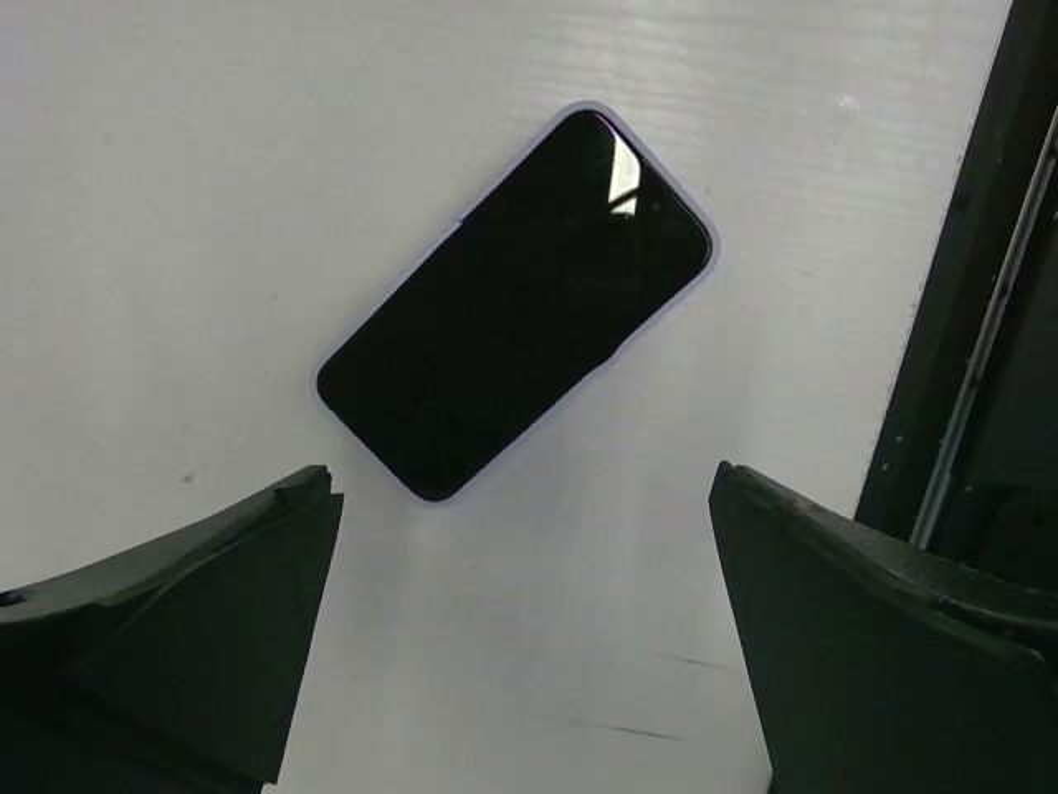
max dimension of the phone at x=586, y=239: 15.3 centimeters
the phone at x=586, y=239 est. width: 7.2 centimeters
